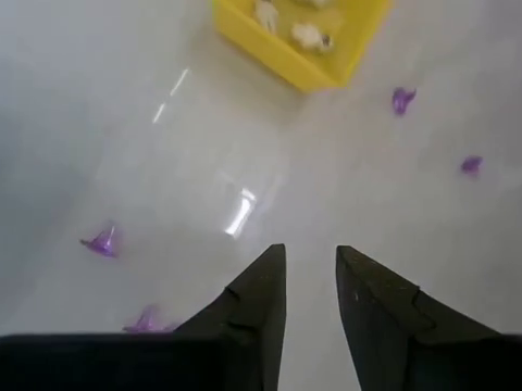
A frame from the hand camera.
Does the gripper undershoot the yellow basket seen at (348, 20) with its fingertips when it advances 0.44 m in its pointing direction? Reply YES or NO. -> NO
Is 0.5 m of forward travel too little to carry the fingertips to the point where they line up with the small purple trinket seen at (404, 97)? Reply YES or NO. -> NO
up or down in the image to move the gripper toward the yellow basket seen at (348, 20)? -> up
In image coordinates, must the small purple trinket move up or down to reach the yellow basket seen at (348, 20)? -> up
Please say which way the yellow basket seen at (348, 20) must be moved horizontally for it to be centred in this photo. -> left
